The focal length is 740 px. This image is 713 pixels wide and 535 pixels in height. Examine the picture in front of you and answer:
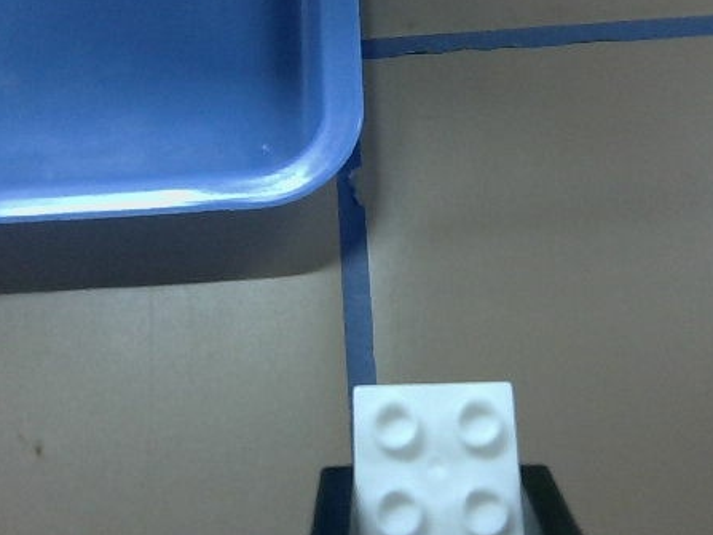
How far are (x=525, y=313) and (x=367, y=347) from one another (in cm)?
5.7

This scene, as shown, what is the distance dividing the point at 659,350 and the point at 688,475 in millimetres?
41

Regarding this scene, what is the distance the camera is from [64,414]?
0.840 feet

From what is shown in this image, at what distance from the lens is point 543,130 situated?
286mm

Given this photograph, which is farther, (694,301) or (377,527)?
(694,301)

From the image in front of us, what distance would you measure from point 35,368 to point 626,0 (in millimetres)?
272

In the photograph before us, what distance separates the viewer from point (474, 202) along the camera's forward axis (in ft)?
0.91

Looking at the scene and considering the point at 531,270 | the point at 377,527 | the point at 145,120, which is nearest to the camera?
the point at 377,527

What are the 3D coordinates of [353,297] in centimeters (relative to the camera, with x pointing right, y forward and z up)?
(-0.1, 26.5, -1.1)

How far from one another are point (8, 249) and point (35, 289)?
2.0cm

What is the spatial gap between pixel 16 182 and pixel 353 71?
136mm

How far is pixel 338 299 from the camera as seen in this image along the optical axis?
266 millimetres

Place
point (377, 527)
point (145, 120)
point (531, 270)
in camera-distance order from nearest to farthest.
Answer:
point (377, 527) < point (531, 270) < point (145, 120)

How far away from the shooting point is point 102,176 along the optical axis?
0.940 feet

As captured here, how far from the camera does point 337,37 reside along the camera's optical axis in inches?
10.56

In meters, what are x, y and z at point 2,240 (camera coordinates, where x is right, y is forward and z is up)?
(-0.132, 0.280, 0.010)

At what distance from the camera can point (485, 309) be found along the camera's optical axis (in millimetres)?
262

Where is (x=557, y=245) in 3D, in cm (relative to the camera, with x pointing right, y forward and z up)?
(7.3, 26.9, 0.8)

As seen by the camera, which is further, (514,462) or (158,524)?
(158,524)

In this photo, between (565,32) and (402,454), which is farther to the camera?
(565,32)

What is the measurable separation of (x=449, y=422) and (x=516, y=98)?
0.18 metres

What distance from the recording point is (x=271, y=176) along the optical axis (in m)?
0.24

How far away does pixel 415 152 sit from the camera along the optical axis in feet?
0.94
